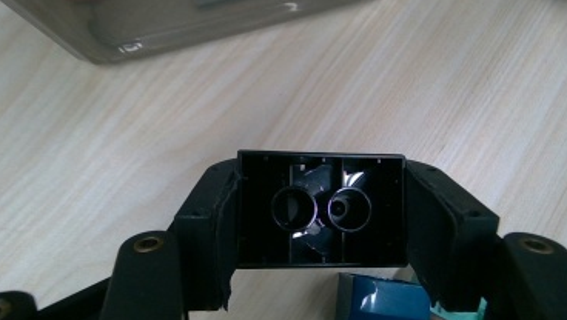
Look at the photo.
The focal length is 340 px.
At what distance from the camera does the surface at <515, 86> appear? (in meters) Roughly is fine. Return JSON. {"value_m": 0.19}
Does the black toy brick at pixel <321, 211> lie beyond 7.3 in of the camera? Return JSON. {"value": false}
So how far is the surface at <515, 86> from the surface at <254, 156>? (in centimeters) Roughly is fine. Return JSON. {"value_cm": 18}
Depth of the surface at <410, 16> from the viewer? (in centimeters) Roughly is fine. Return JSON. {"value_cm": 20}
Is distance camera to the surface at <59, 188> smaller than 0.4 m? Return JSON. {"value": true}
